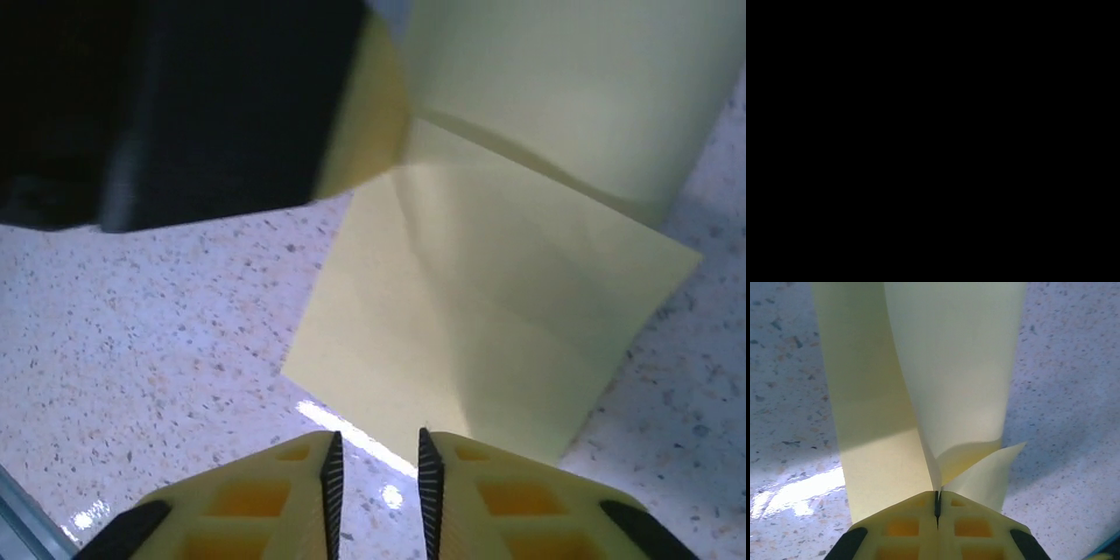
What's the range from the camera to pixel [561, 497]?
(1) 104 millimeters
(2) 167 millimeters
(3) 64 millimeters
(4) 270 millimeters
3
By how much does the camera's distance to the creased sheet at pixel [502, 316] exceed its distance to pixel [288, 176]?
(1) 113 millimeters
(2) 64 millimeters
2
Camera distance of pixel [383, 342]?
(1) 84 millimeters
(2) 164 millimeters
2
